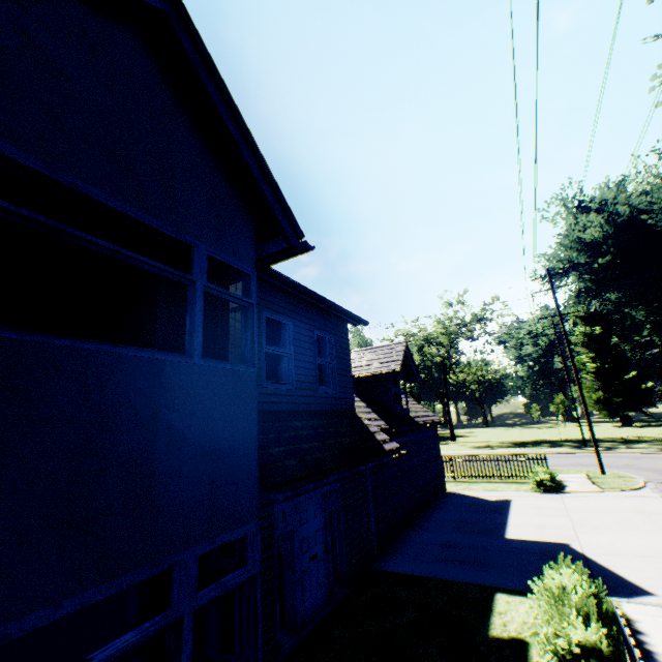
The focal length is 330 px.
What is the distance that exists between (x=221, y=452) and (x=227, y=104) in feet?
15.0

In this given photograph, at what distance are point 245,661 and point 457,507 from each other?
481 inches

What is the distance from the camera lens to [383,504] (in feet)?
33.9

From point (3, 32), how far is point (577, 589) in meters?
10.2

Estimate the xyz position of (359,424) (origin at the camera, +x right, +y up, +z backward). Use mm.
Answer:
(761, -2503, -8852)

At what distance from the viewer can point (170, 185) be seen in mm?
4078

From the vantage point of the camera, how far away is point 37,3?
314 centimetres

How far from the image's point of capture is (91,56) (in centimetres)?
351

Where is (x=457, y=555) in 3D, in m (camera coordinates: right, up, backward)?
(3.44, -6.11, -8.99)

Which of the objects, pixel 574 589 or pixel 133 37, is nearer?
pixel 133 37

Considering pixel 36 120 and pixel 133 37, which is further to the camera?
pixel 133 37

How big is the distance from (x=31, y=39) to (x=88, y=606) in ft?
35.1

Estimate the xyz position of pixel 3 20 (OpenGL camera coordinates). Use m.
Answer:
(-2.83, 2.69, -2.87)

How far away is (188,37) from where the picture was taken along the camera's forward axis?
413cm

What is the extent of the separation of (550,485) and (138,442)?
18205 millimetres

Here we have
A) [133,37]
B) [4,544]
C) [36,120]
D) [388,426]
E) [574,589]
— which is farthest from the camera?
[388,426]

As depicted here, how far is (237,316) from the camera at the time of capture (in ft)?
20.6

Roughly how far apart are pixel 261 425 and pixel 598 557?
9.19m

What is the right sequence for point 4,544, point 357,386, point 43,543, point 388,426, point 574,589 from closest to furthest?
point 4,544, point 43,543, point 574,589, point 388,426, point 357,386

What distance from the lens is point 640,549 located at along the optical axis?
841cm

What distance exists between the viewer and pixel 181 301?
4.39 meters

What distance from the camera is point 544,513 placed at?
12.0 meters
